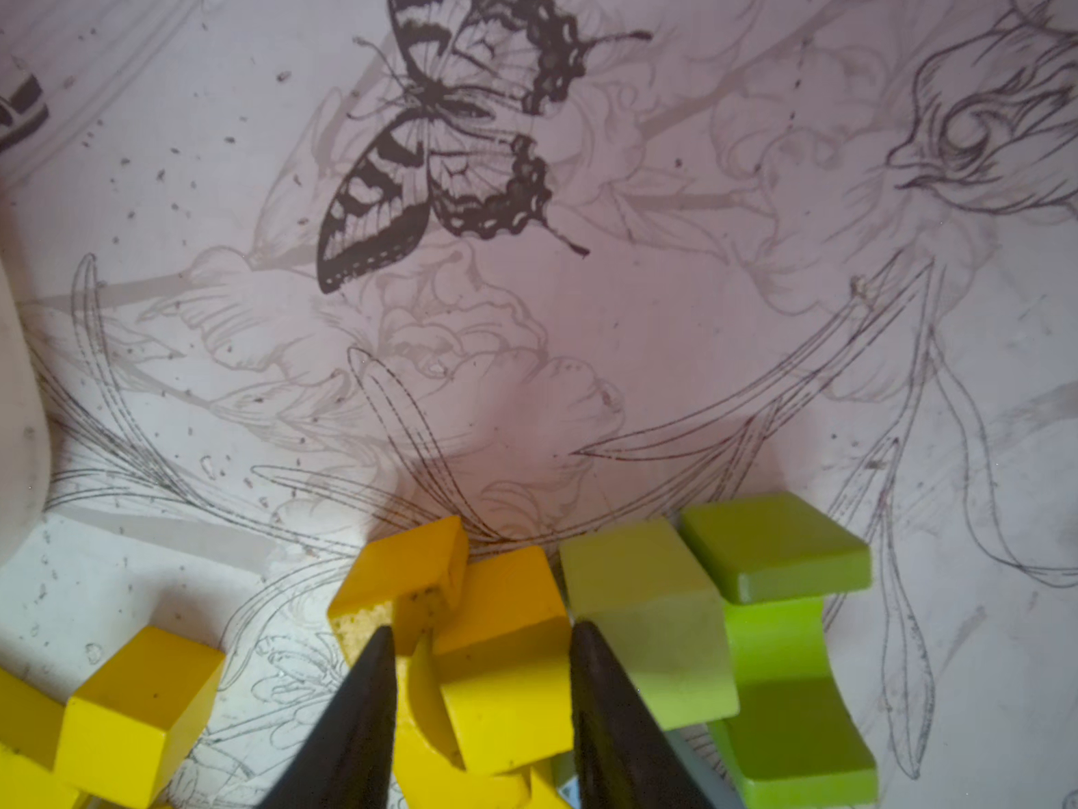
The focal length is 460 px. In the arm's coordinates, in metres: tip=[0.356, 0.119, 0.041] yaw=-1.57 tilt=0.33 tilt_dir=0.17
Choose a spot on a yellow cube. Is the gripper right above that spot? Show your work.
Yellow cube: at (505, 670)
Going straight down, the gripper lands at: (484, 654)
Error right in the picture ≈ 0.004 m
Error up in the picture ≈ -0.002 m
Picture right, in the arm's axes = (cos(yaw), sin(yaw)) = (cos(-1.57), sin(-1.57)) = (0.001, -1.000)
Picture up, in the arm's axes = (-sin(yaw), cos(yaw)) = (1.000, 0.001)
Move = error right × picture right + error up × picture up = 0.004 × (0.001, -1.000) + (-0.002) × (1.000, 0.001) = (-0.002, -0.004) m
Goal = tip + move = (0.356, 0.119) + (-0.002, -0.004) = (0.354, 0.115) m
Length of the move = √((-0.002)² + (-0.004)²) = 0.004 m
Lined up (within 0.02 m)? 0.004 < 0.02, so yes
